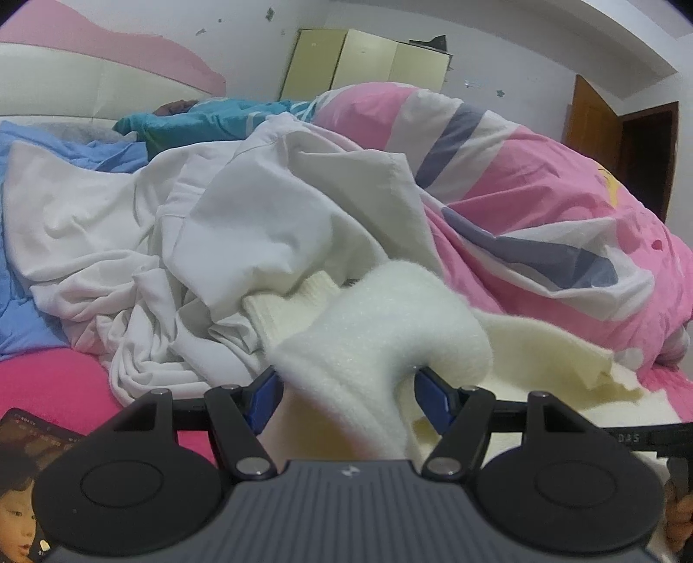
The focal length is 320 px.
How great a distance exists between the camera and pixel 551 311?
1.043 ft

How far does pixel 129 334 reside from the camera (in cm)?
17.6

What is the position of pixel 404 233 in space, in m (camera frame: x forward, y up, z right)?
(0.273, 0.055, 0.049)

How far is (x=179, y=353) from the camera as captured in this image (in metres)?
0.18

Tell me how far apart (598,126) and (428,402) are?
2.76 metres

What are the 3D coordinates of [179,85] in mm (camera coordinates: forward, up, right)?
(956, 844, -676)

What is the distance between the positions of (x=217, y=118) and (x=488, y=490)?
1.457 feet

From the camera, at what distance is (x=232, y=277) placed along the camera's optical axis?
20.1 centimetres

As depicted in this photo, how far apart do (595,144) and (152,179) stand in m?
2.73

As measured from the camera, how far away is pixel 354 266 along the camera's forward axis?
10.42 inches

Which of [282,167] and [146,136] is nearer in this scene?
[282,167]

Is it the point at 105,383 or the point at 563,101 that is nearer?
the point at 105,383

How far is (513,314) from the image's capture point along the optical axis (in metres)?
0.34

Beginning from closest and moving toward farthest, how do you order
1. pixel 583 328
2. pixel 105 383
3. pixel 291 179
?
pixel 105 383 → pixel 291 179 → pixel 583 328

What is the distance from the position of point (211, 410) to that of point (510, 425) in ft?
0.29

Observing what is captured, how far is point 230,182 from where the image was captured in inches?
9.45

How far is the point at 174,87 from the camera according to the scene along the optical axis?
93.6 centimetres

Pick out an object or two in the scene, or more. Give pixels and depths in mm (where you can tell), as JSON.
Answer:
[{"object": "pink striped quilt", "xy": [541, 208], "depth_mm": 322}, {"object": "cream fleece garment", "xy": [380, 329]}]
